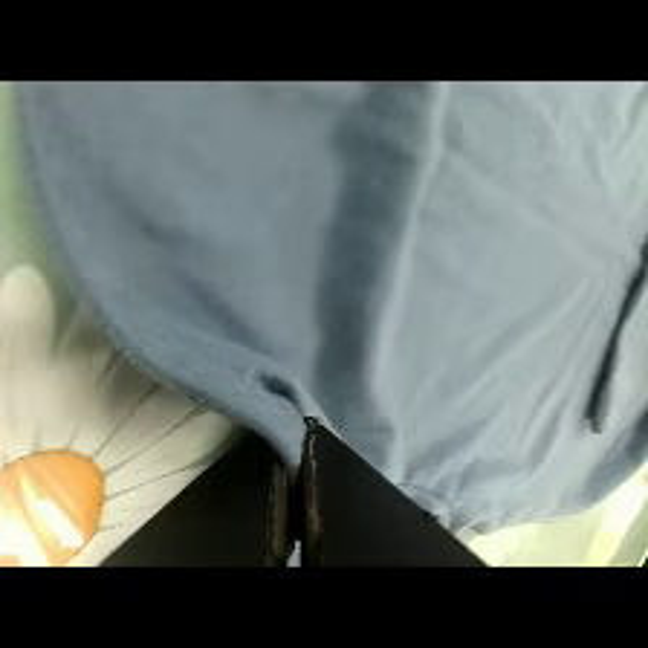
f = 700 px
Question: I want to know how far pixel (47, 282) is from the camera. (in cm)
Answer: 14.3 cm.

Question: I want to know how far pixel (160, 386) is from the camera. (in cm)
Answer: 17.4 cm.

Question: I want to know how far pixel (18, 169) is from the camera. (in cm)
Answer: 13.1 cm.

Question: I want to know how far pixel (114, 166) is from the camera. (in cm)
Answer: 14.5 cm.

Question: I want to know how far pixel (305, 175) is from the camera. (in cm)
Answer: 18.4 cm.

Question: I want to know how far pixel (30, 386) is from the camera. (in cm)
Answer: 14.8 cm.

